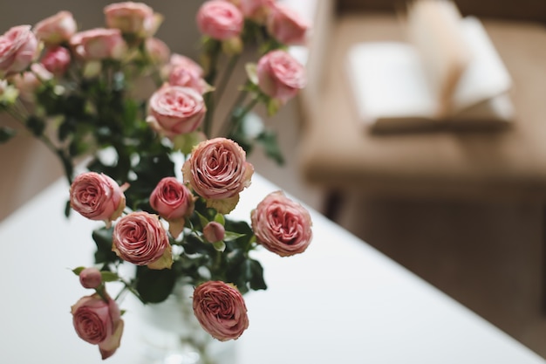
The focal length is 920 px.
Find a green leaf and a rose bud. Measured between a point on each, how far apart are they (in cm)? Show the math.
Green leaf: at (154, 284), depth: about 67.6 cm
Rose bud: at (218, 173), depth: about 59.1 cm
Offset across the image: about 9.6 cm
Depth offset = 67.6 - 59.1 = 8.5 cm
Total distance = sqrt(offset across the image^2 + depth offset^2) = sqrt(9.6^2 + 8.5^2) = 12.8 cm
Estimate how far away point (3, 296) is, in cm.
89.5
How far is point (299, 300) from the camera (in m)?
0.912
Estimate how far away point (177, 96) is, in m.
0.676
